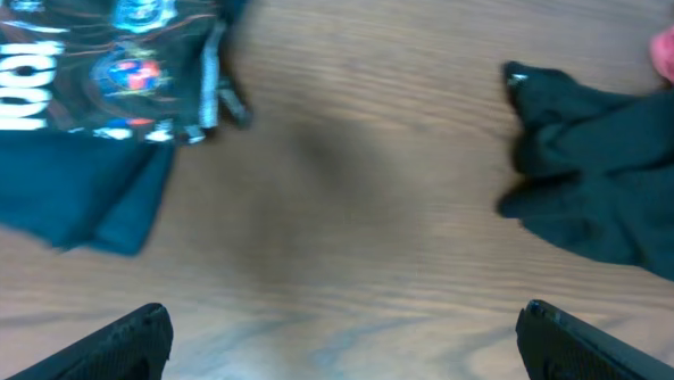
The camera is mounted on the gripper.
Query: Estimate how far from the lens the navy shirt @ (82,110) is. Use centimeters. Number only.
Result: 24.3
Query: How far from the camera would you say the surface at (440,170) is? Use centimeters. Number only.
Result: 36.6
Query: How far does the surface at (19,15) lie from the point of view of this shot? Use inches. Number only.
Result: 10.2
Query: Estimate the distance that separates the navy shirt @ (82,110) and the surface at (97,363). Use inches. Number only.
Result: 9.1
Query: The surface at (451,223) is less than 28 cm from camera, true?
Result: No
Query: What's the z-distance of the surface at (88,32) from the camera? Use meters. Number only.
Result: 0.264
